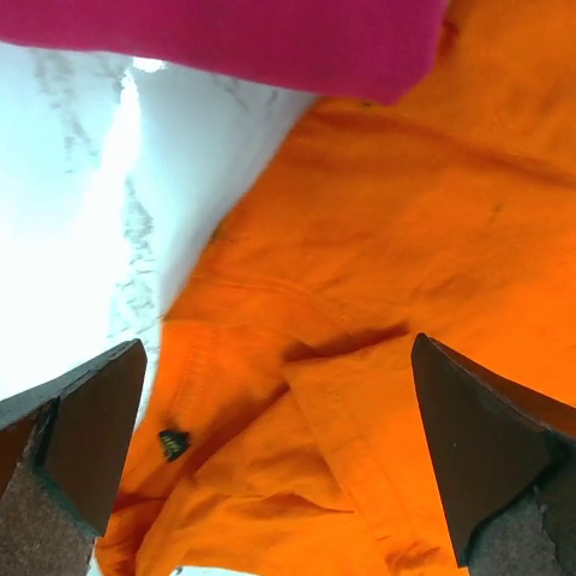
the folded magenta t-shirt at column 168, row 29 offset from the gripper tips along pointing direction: 0.041 m
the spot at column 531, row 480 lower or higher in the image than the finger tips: lower
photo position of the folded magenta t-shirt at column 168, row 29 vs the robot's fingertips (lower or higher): higher
